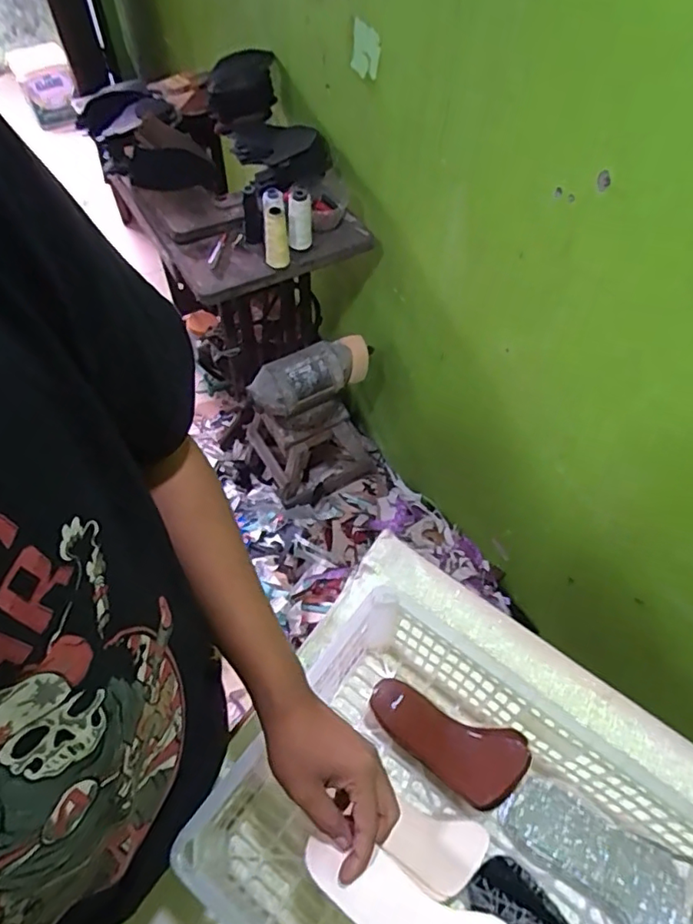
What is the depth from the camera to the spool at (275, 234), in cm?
111.4
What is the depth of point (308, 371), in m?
1.272
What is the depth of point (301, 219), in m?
1.112
